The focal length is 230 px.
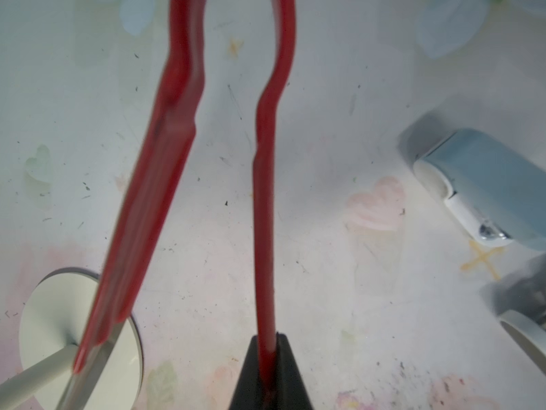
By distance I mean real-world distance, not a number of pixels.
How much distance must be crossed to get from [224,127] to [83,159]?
0.451 ft

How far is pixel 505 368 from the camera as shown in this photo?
14.4 centimetres

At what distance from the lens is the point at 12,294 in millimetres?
223

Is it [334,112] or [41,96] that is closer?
[334,112]

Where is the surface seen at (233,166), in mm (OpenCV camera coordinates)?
(-30, -27, 177)

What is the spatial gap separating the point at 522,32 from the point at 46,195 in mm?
378

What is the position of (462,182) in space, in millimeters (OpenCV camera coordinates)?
(96, -11, 121)

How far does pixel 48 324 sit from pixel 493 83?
39.7 cm

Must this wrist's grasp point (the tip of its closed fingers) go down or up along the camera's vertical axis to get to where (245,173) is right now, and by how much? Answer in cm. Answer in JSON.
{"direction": "up", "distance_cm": 7.6}

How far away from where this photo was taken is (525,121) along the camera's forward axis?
142 mm

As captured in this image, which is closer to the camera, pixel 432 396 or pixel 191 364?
pixel 432 396

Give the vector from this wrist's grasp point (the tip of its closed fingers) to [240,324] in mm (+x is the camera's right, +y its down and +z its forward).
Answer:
(-23, 34, 83)

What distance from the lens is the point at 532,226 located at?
10.2cm

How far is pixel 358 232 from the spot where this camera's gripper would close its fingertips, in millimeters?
97

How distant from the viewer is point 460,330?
0.488 ft

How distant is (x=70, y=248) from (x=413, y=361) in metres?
0.295

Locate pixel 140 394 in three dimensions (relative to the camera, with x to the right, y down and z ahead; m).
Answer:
(-0.118, 0.157, 0.195)

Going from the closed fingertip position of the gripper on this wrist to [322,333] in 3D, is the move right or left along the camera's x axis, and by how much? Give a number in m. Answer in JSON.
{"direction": "right", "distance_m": 0.039}

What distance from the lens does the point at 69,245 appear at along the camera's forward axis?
0.207 metres

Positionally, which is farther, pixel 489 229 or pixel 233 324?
pixel 233 324

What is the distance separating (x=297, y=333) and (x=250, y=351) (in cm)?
10.0

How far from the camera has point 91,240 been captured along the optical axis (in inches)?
7.96

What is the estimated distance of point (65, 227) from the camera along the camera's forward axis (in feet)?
0.681

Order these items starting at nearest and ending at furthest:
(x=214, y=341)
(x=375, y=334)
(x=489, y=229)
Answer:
(x=489, y=229)
(x=375, y=334)
(x=214, y=341)

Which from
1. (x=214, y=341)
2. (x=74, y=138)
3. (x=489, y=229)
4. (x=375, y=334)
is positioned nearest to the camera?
(x=489, y=229)

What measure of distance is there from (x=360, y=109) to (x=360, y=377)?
172 millimetres

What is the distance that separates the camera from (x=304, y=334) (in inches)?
6.58
